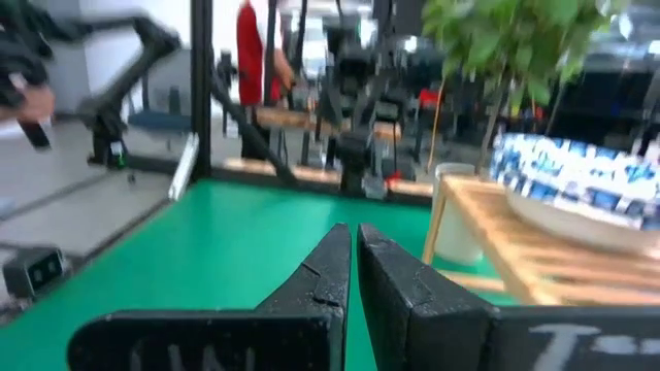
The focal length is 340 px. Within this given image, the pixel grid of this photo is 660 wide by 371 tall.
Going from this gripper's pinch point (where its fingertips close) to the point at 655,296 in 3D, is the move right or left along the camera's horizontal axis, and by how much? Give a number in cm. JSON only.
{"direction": "right", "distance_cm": 22.7}

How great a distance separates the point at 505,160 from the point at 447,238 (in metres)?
0.245

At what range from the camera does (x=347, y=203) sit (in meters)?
0.779

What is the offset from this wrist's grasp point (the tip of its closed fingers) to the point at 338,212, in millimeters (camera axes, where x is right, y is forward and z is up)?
(13, 615, -39)

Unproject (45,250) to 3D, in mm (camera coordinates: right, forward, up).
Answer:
(-337, 396, -77)

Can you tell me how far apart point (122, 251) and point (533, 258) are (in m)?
0.534

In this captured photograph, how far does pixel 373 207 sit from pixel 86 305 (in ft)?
1.824

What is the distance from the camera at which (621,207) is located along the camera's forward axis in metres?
0.270

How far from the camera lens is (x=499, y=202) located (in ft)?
1.329

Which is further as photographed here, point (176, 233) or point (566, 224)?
point (176, 233)

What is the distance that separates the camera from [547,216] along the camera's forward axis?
1.044 ft

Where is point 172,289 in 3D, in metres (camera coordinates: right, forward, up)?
(-0.203, 0.436, -0.135)

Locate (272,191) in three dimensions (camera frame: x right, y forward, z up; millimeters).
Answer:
(-131, 804, -12)

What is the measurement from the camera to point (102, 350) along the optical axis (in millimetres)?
35

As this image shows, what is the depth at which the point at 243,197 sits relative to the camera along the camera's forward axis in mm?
751

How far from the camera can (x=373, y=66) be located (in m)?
0.503

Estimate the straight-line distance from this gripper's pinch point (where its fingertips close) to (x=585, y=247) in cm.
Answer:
30.6

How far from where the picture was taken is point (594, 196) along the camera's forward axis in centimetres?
28.0

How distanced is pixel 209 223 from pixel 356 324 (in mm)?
346

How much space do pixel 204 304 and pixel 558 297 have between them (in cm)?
37.1

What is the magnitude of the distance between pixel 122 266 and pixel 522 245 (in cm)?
49.9

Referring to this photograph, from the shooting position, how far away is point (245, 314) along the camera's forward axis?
3.5 cm

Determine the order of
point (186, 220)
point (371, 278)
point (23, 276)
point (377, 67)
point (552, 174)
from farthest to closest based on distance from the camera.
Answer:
point (186, 220) → point (377, 67) → point (23, 276) → point (552, 174) → point (371, 278)

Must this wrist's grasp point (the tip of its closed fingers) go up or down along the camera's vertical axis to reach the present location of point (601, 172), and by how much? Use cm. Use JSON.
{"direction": "up", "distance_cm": 3.4}

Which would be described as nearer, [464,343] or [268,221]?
[464,343]

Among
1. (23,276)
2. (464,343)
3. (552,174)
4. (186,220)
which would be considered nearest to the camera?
(464,343)
